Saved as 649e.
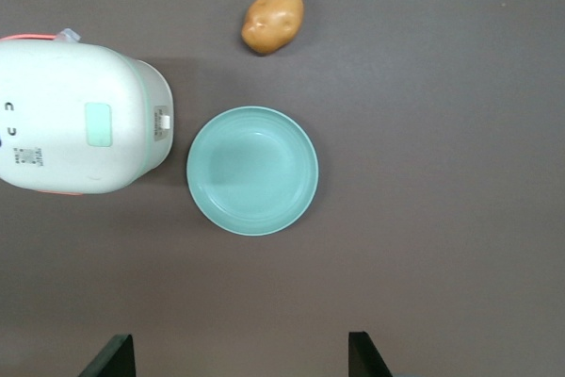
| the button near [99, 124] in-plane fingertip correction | left by 16.6 cm and up by 10.7 cm |
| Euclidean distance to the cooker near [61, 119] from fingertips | 33.0 cm |
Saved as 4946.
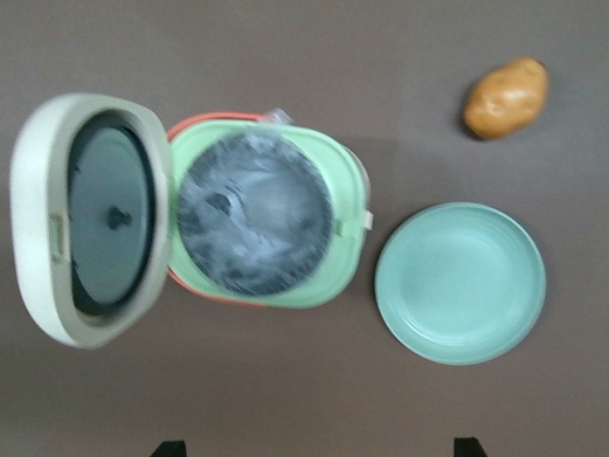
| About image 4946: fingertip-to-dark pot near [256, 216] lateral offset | left by 7.3 cm |
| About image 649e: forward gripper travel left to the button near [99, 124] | 23.4 cm |
